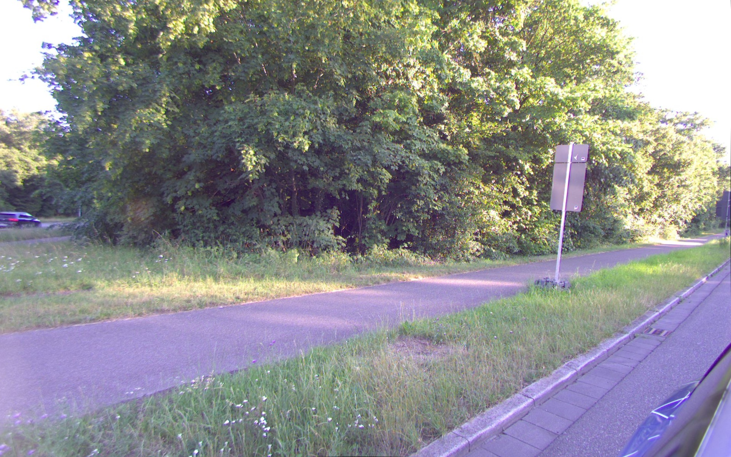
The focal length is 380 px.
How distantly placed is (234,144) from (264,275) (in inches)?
114

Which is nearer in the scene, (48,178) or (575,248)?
(48,178)

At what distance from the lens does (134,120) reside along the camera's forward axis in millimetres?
8107

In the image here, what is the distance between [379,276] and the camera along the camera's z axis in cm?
850

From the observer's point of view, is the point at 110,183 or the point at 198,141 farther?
the point at 110,183

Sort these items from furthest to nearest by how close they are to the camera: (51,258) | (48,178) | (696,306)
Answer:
(48,178), (51,258), (696,306)

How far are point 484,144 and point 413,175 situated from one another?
2751 millimetres

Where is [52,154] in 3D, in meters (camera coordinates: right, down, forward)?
(-11.92, -2.59, 14.64)

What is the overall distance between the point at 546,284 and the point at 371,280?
341 centimetres

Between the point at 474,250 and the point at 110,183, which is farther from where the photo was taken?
the point at 474,250

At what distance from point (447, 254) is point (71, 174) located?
15243 millimetres

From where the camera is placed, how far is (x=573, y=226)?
19.5 m

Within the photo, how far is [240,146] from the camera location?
26.9ft

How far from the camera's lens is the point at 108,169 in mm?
9088

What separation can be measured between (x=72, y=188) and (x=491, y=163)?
16570 millimetres

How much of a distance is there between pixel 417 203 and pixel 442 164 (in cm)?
141

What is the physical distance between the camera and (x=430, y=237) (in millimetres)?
13224

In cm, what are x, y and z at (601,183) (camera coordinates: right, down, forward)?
(1248, -203, 1957)

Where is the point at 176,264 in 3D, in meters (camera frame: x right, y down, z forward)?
(-4.12, 0.87, 8.43)

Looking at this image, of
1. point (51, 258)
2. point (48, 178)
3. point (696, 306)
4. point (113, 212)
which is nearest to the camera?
point (696, 306)

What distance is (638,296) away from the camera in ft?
21.3

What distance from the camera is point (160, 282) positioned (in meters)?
6.95

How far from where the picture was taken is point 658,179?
29492mm
